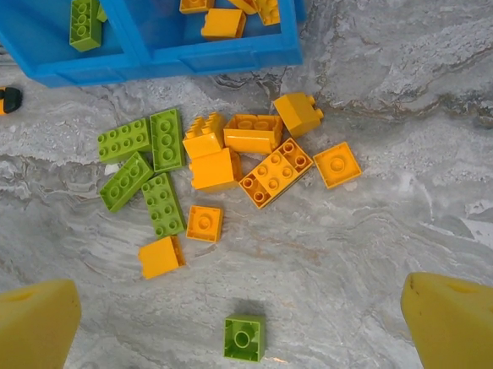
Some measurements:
With the camera turning rightward, would whatever is at the centre of the current view leave the shot earlier or later than the long green lego at 120,143? Answer in JSON. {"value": "later"}
If the long green lego at 120,143 were slid left in the camera's view with the gripper held still, would the two get closer? Answer in JSON. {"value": "no"}
